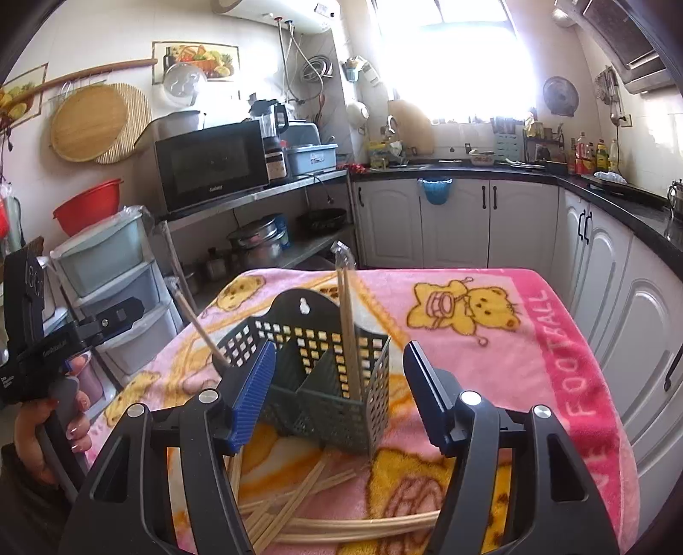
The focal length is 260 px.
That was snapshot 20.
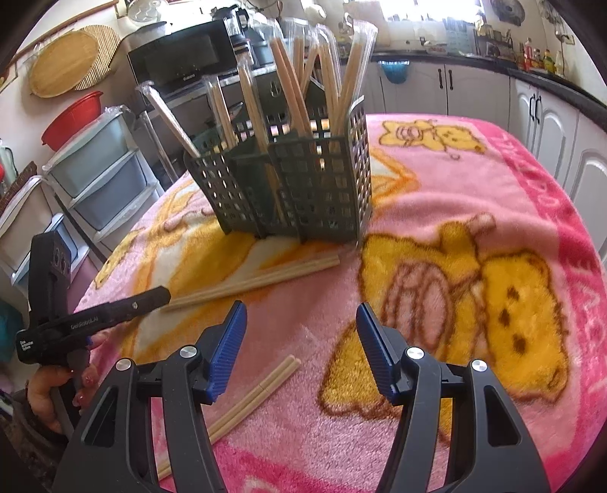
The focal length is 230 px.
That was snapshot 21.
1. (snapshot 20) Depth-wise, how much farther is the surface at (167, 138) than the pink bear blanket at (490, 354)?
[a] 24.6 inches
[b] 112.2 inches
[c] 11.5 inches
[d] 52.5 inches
c
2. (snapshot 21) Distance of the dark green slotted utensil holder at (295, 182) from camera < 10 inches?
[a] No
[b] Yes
b
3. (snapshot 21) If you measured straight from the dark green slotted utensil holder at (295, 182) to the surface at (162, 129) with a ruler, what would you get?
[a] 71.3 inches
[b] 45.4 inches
b
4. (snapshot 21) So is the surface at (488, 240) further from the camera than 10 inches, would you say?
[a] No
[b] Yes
a
